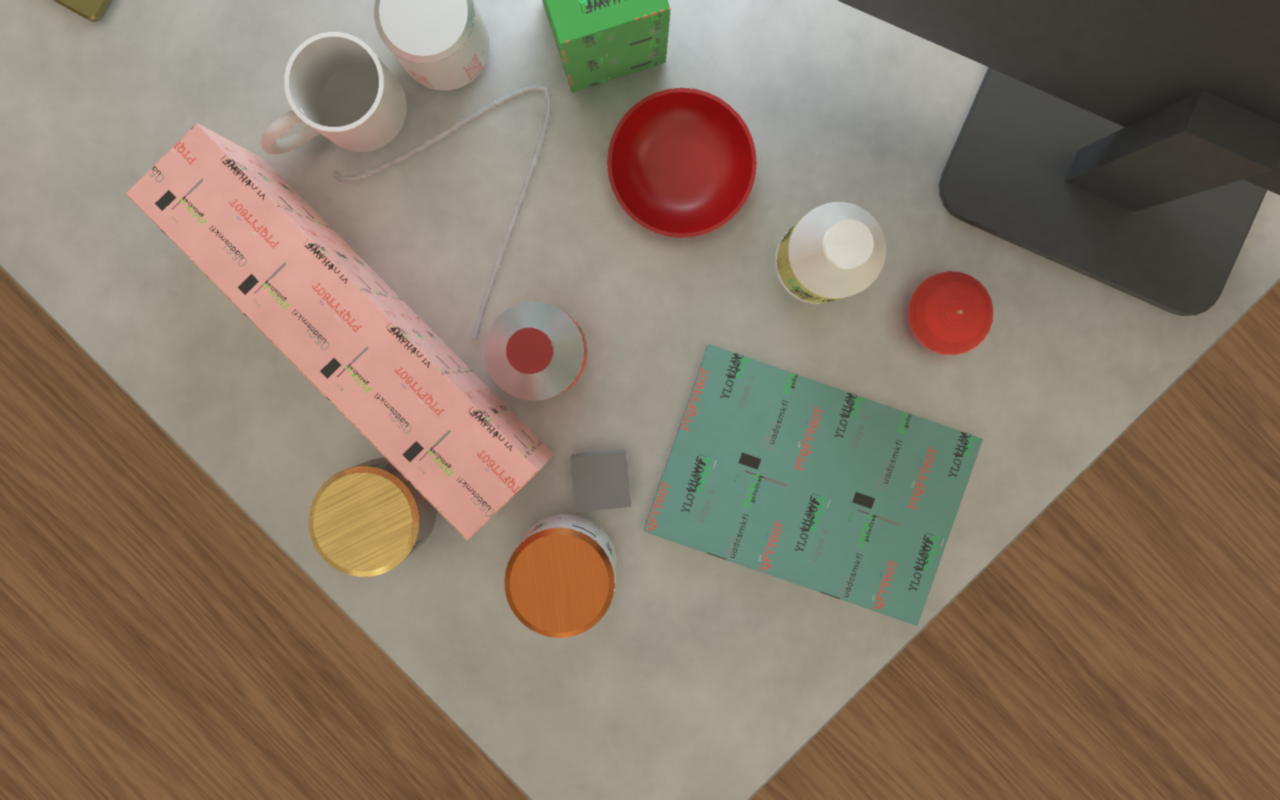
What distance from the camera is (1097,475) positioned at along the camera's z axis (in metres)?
2.015

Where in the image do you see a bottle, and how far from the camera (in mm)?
(535, 351), 1087 mm

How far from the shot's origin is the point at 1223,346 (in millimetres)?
2011

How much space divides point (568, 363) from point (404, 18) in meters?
0.250

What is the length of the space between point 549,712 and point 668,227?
364 mm

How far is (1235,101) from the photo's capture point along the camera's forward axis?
3.125ft

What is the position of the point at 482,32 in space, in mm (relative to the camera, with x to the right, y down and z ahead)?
(-109, -254, 1169)

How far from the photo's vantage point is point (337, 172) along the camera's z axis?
4.031 feet

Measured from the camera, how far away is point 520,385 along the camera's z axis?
111.9cm

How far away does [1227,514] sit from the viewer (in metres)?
2.016

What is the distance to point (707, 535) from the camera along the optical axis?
1.223 m

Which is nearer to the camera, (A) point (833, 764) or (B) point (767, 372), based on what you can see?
(B) point (767, 372)

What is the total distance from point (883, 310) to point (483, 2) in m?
0.367

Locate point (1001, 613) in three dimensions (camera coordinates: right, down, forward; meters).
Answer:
(0.430, 0.254, 2.018)

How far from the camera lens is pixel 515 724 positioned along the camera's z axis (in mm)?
1242

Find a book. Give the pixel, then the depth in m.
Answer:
[812, 484], 1.222 m

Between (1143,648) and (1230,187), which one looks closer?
(1230,187)

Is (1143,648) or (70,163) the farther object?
(1143,648)

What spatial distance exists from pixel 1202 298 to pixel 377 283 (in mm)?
591
